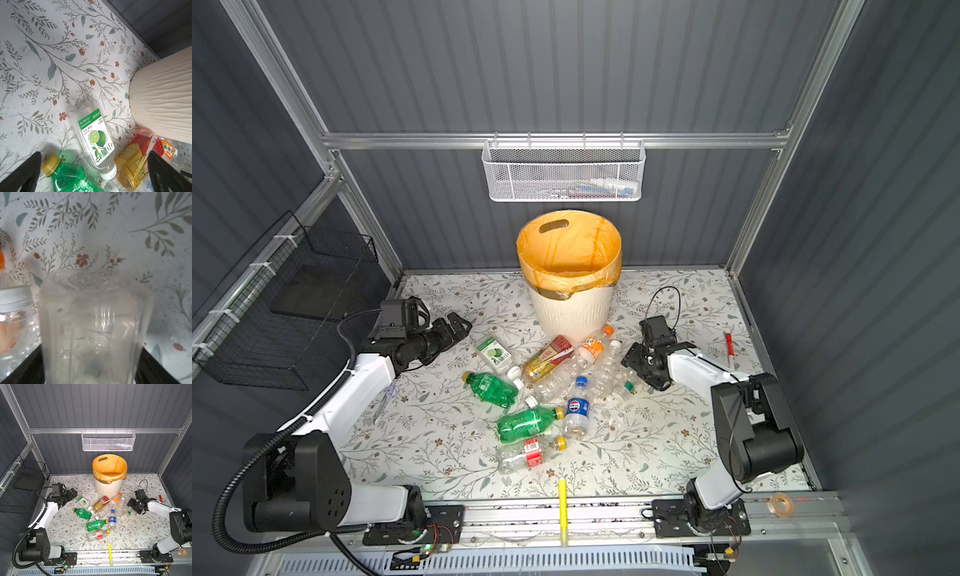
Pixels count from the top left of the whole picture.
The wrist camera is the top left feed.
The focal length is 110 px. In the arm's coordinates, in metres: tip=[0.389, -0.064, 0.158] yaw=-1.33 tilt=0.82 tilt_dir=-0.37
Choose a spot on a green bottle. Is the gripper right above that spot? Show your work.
Green bottle: pixel (70, 176)
Spot straight below the gripper: (54, 135)
Error right in the image ≈ 0.024 m
Error up in the image ≈ -0.063 m
Image right, in the arm's axes = (cos(yaw), sin(yaw)) = (cos(-1.33), sin(-1.33)) = (0.238, -0.971)
Image up, in the arm's axes = (-sin(yaw), cos(yaw)) = (0.971, 0.238)
Move = error right · image right + error up · image up = 0.024 · (0.238, -0.971) + (-0.063) · (0.971, 0.238) = (-0.055, -0.038) m
Target = tip + move = (0.389, -0.064) + (-0.055, -0.038) = (0.334, -0.102) m
Distance to move = √((-0.055)² + (-0.038)²) = 0.067 m
Lined up (within 0.02 m)? 0.067 ≥ 0.02, so no
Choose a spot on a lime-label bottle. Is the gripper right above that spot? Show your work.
Lime-label bottle: pixel (95, 138)
Spot straight below the gripper: (54, 135)
Error right in the image ≈ 0.069 m
Error up in the image ≈ -0.006 m
Image right, in the arm's axes = (cos(yaw), sin(yaw)) = (cos(-1.33), sin(-1.33)) = (0.238, -0.971)
Image up, in the arm's axes = (-sin(yaw), cos(yaw)) = (0.971, 0.238)
Move = error right · image right + error up · image up = 0.069 · (0.238, -0.971) + (-0.006) · (0.971, 0.238) = (0.011, -0.068) m
Target = tip + move = (0.389, -0.064) + (0.011, -0.068) = (0.400, -0.132) m
Distance to move = √(0.011² + (-0.068)²) = 0.069 m
Lined up (within 0.02 m)? 0.069 ≥ 0.02, so no
